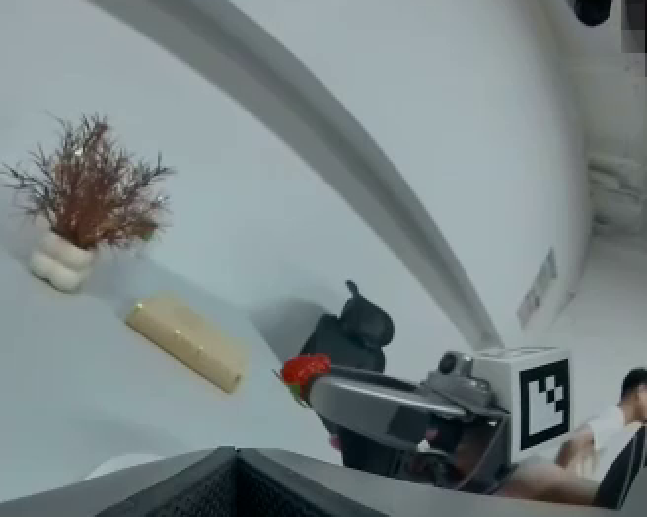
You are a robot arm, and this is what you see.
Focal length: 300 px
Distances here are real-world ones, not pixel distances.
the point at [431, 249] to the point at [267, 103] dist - 979 mm
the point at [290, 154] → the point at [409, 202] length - 507 mm
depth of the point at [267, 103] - 914 mm
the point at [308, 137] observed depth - 1022 mm
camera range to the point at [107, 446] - 185 mm
